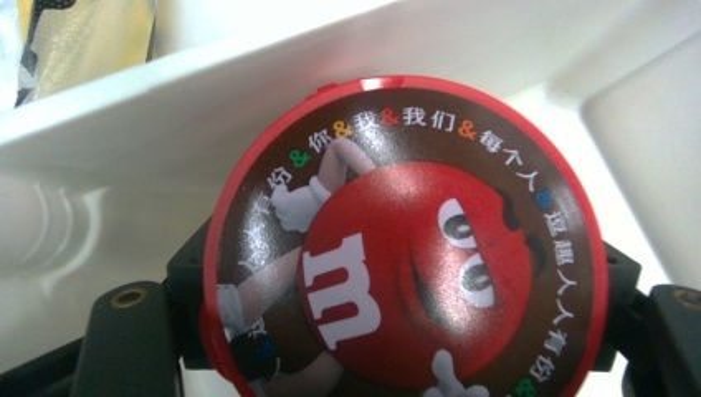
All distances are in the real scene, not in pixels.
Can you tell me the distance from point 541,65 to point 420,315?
0.338 feet

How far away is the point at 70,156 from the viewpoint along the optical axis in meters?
0.06

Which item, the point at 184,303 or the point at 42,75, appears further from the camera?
the point at 42,75

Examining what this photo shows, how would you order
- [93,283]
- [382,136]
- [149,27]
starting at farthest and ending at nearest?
[149,27] > [93,283] > [382,136]

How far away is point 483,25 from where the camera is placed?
0.08m

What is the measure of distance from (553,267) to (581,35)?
8.7 cm

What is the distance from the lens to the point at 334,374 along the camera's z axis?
5.0cm

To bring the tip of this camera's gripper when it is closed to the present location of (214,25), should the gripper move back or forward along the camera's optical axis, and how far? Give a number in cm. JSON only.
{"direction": "forward", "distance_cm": 3.0}

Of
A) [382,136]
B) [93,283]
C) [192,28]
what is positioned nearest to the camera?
[382,136]

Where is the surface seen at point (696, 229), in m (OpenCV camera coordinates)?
(0.119, 0.011, 0.122)

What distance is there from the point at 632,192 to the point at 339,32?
0.14m

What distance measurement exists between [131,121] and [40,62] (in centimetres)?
5.0

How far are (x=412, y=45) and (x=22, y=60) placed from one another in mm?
100

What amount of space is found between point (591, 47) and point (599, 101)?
0.093ft

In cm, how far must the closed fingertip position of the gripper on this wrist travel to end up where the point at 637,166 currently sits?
10.1

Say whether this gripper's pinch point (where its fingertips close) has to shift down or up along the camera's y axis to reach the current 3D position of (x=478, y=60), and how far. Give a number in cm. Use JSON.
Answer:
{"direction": "up", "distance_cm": 4.3}

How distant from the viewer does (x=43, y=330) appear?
0.227 feet

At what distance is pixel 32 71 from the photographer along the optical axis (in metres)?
0.09

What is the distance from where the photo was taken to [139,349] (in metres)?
0.05

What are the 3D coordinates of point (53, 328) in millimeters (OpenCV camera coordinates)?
(-59, 26, 71)

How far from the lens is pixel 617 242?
0.14 m

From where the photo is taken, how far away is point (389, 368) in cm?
5.0

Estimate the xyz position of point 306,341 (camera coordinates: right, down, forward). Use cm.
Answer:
(-0.6, 2.0, 5.1)

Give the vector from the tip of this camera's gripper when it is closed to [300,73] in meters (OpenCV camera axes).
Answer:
(-0.018, -0.030, -0.045)

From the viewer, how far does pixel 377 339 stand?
0.05 m

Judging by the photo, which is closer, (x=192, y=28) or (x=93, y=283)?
(x=93, y=283)

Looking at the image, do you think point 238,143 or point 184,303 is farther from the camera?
point 238,143
